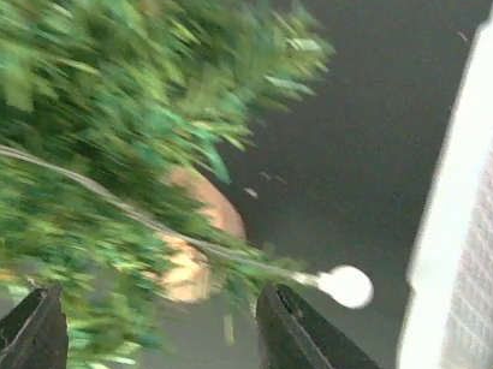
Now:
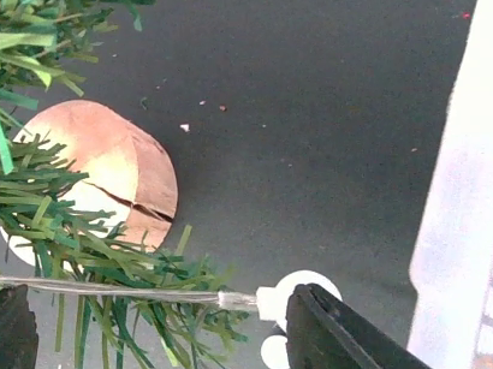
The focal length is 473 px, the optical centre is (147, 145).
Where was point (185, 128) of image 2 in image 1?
[254, 195]
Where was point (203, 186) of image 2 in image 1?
[265, 238]
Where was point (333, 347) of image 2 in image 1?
on the gripper
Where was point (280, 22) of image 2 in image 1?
[326, 123]
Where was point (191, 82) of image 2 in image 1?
[258, 162]
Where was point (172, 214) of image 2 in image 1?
hidden
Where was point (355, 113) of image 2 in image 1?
[380, 191]
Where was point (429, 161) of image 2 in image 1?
hidden
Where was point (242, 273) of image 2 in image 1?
hidden
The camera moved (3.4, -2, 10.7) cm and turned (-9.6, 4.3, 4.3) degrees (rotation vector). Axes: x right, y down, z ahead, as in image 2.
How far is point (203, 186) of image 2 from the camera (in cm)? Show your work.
Same point in image 1: (265, 238)
Lens distortion: small
Corrected for the turn = (265, 238) rotated by (9.6, -4.3, -4.3) degrees = (230, 149)
Disparity in y = 149 − 186 = -37 px
Pixels from centre = 149 − 145 = 4 px
Depth = (focal length × move down − pixels from centre × move ahead) ÷ disparity = (473 × (-2) − 4 × 10.7) ÷ (-37) = (-946 − 42.8) ÷ (-37) = -988.8 ÷ (-37) = 26.7 cm
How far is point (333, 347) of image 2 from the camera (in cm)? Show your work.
Same point in image 1: it moves with the camera, so can't triangulate
Depth by eye ≈ 7.1 cm
